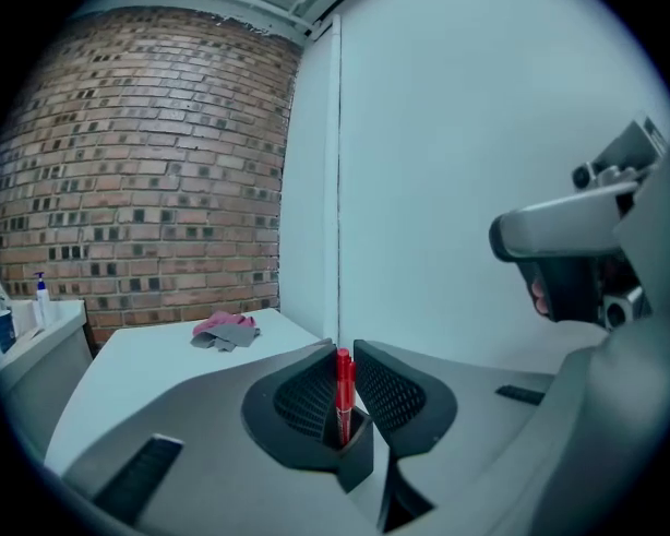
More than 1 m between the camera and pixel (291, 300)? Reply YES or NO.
NO.
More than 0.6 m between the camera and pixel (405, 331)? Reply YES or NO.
NO.
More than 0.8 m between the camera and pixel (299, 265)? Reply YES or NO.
NO.
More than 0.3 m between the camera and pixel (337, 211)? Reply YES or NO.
YES.
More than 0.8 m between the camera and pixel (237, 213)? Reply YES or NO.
NO.
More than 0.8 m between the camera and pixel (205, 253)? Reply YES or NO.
NO.
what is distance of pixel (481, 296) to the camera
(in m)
0.200
